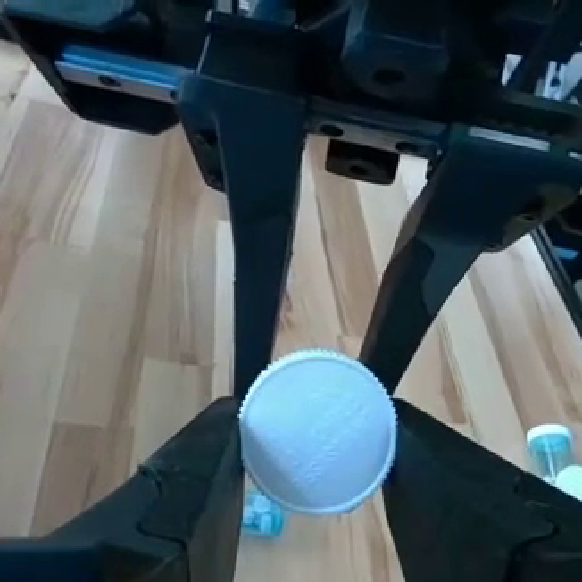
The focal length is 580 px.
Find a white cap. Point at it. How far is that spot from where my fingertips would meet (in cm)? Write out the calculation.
Where the fingertips would meet: at (321, 427), depth ≈ 11.0 cm
White cap: at (318, 409), depth ≈ 9.6 cm
Ahead = object depth - fingertip depth = 9.6 - 11.0 = -1.4 cm
Right of the fingertips ≈ -0.2 cm
Down from the fingertips ≈ -0.5 cm
Distance = sqrt(ahead^2 + right^2 + down^2) = sqrt((-1.4)^2 + (-0.2)^2 + (-0.5)^2) = 1.5 cm
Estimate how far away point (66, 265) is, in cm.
38.5
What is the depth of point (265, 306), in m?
0.137
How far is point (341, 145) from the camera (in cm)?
16.5
